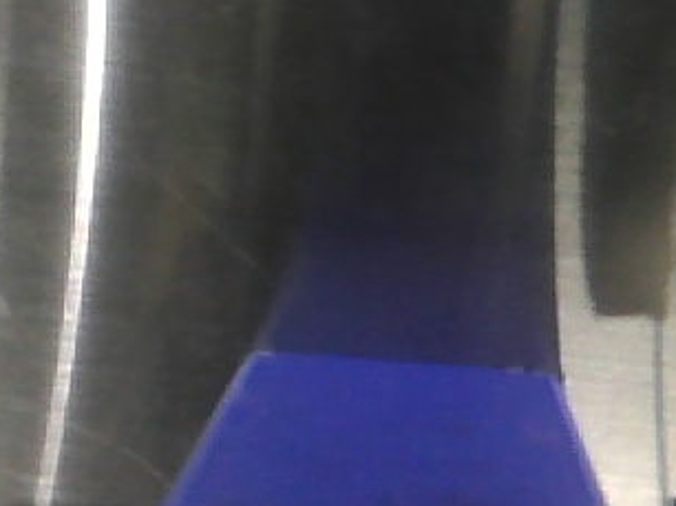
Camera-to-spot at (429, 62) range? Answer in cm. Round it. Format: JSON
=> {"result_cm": 14}
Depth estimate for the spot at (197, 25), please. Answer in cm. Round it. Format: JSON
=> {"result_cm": 14}
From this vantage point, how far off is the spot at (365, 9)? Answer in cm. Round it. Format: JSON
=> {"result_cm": 14}
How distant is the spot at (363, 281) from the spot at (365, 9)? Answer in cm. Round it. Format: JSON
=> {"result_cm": 4}
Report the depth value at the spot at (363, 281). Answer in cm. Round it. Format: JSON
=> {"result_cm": 15}
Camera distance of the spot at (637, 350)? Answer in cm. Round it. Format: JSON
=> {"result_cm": 15}
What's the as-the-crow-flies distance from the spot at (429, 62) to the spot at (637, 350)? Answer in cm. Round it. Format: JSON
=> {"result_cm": 5}
